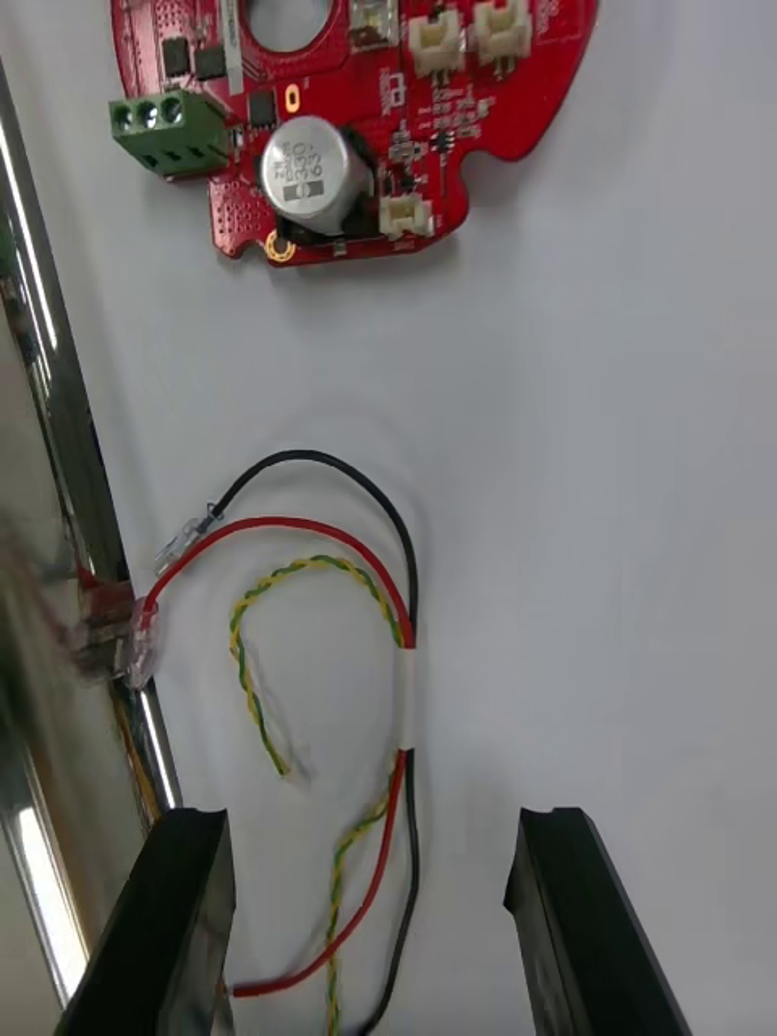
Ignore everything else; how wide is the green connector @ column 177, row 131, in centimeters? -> around 2.0 centimeters
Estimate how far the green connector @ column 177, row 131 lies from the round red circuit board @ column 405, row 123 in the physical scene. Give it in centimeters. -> around 4.0 centimeters
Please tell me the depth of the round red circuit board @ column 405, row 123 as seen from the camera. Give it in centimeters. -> around 11.2 centimeters
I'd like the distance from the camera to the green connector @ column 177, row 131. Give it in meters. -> around 0.111 meters
